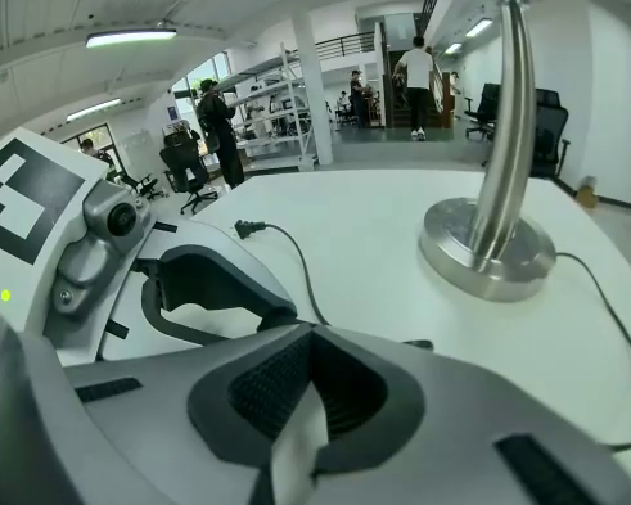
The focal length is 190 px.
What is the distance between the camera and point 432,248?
0.581ft

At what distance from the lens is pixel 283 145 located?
388.5 centimetres

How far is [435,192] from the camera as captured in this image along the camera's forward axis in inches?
11.64

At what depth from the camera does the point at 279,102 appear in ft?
8.429

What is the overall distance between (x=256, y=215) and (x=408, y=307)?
0.296m

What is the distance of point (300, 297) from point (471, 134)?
15.794 feet

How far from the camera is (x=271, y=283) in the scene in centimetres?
13.0

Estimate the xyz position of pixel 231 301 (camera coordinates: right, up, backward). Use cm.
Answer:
(-6.2, -3.7, -13.8)

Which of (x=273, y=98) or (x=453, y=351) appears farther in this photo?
(x=273, y=98)

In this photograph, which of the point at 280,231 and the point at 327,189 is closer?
the point at 280,231

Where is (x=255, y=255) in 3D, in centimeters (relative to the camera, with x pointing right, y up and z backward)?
(-7.9, -0.4, -25.0)

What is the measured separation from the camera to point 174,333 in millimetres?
82

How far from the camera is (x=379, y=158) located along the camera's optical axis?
3.139m

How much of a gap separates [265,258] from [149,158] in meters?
6.759

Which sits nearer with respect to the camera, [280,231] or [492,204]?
[492,204]

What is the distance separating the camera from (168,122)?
4.483 metres

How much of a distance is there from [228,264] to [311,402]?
11.4cm

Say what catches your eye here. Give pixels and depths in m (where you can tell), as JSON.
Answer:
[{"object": "loose plug", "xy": [242, 226], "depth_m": 0.271}, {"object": "cord", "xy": [305, 269]}]
